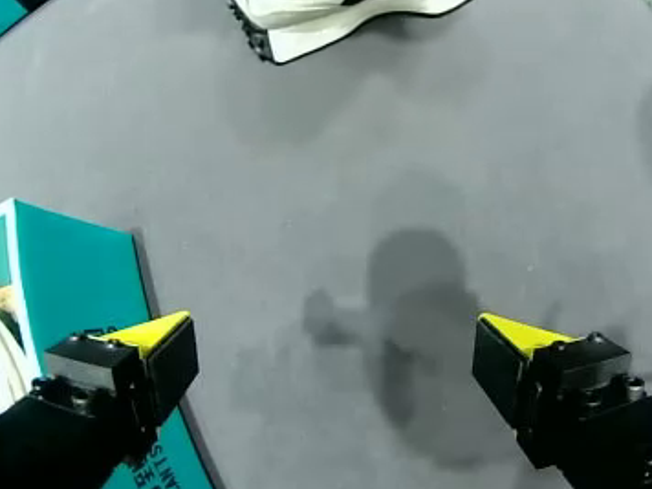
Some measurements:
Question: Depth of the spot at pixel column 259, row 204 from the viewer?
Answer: 30.6 cm

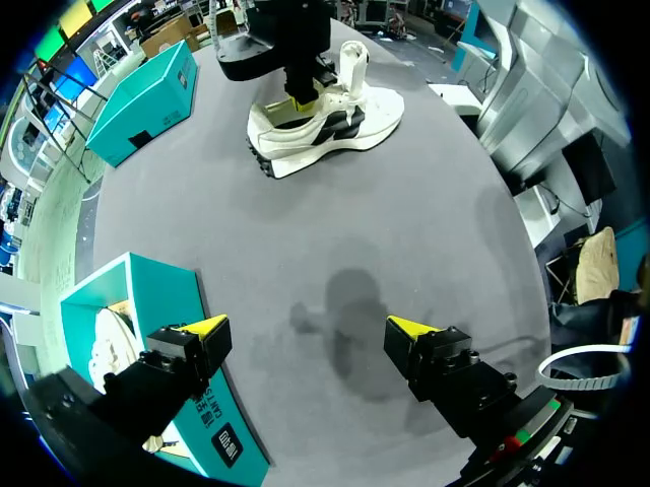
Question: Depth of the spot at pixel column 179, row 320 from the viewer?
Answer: 21.8 cm

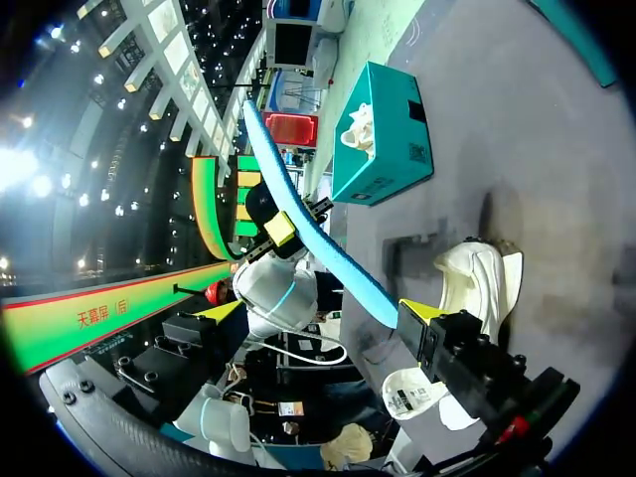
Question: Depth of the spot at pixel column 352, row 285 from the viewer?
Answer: 16.6 cm

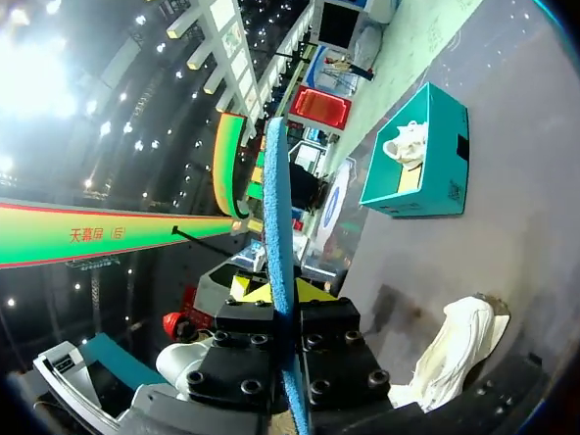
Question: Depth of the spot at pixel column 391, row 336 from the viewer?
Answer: 44.0 cm

